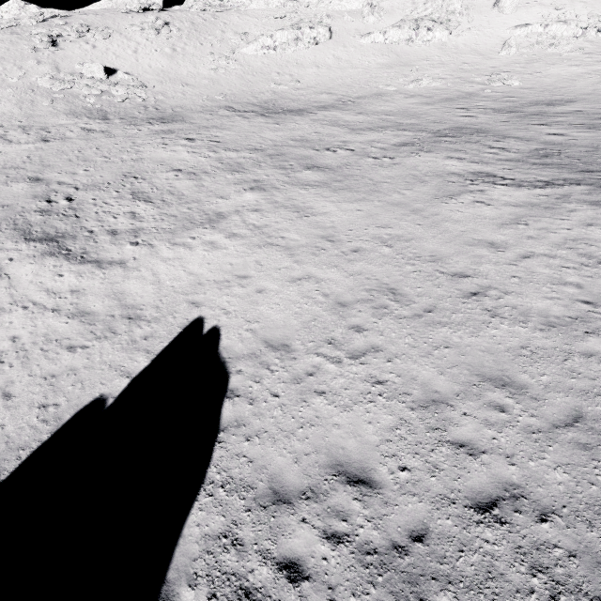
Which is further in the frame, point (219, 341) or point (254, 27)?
point (254, 27)

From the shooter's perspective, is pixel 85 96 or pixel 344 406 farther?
pixel 85 96

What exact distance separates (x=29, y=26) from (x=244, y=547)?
196 feet

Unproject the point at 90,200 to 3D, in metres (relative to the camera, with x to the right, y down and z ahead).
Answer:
(-11.57, -5.51, 16.56)

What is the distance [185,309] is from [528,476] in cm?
1047

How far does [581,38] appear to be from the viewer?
34.8 m

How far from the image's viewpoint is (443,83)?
32938 millimetres

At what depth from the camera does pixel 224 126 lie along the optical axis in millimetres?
25422

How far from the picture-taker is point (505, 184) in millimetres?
14242

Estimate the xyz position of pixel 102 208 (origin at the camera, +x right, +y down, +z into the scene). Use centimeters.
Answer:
(-1055, -488, 1603)

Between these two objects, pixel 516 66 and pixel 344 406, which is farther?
pixel 516 66

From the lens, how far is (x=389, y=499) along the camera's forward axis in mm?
5957

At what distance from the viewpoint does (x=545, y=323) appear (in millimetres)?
8281

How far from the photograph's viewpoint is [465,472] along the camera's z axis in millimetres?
6055

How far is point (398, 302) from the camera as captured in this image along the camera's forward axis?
9.83m

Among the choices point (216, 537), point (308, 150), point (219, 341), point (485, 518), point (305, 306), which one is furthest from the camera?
point (308, 150)

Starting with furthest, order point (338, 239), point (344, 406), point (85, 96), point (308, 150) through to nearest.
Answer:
point (85, 96) > point (308, 150) > point (338, 239) > point (344, 406)

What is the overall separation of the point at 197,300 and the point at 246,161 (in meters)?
12.2

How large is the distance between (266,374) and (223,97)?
114 feet

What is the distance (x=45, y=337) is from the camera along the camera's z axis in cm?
1030

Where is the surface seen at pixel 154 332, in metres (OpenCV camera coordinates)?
(-4.99, 1.11, 10.27)

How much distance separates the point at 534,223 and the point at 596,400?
759cm

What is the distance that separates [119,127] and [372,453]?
31369 millimetres
